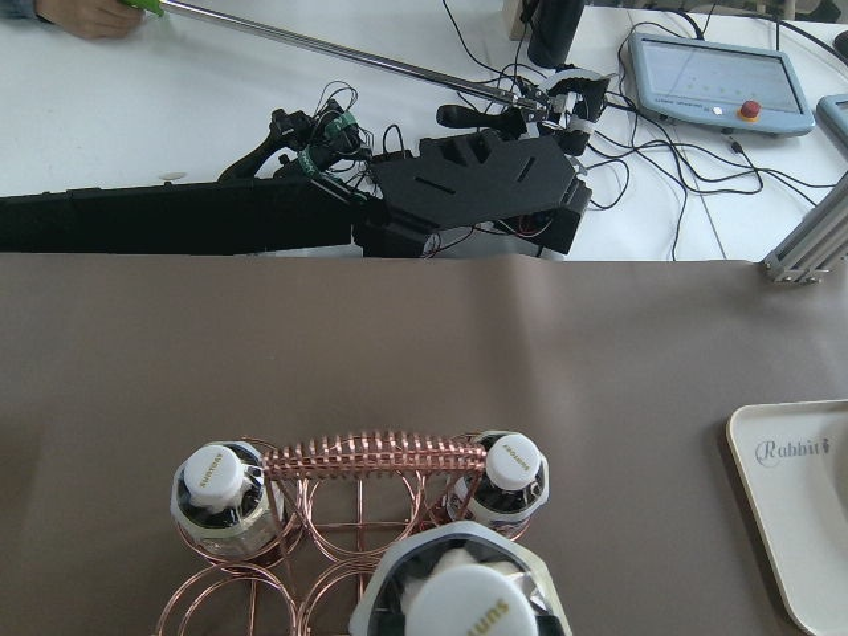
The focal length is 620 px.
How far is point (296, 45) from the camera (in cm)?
98.1
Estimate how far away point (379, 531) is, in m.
0.539
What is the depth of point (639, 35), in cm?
109.6
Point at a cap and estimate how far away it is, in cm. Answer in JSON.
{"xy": [513, 457], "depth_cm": 40.2}
